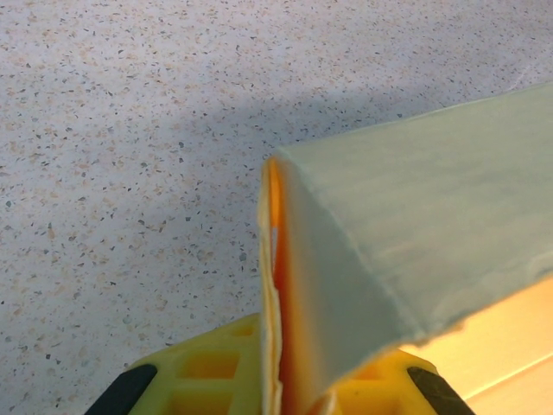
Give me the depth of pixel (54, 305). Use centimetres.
16cm
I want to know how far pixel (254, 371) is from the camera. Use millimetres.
61mm
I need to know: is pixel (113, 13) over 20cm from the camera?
yep
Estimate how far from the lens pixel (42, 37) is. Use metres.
0.23m
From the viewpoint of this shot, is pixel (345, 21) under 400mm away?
yep
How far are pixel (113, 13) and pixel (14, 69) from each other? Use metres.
0.08m
